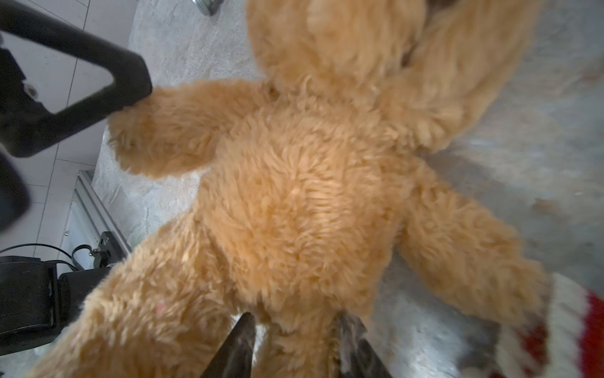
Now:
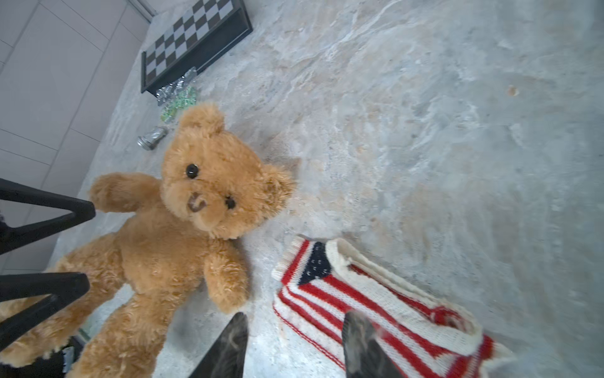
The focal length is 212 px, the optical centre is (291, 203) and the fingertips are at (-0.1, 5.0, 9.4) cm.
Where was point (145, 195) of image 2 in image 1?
[226, 103]
